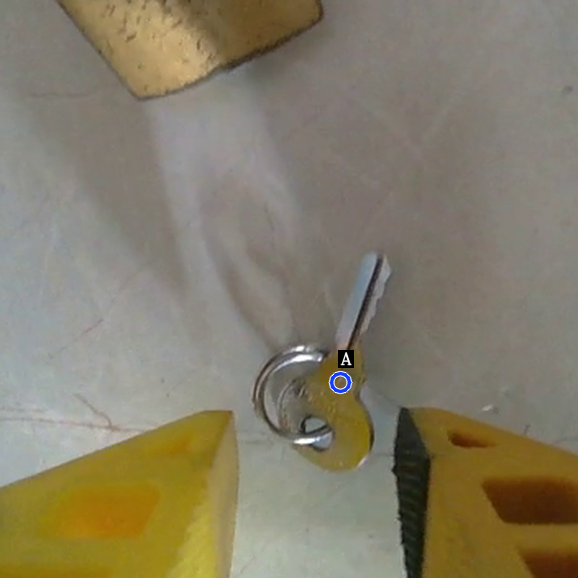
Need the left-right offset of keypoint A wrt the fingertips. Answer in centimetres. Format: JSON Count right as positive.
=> {"right_cm": 0.3}
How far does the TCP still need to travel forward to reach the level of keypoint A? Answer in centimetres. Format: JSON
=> {"value_cm": 0.6}
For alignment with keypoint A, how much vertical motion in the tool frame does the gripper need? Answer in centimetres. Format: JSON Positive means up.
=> {"up_cm": 0.7}
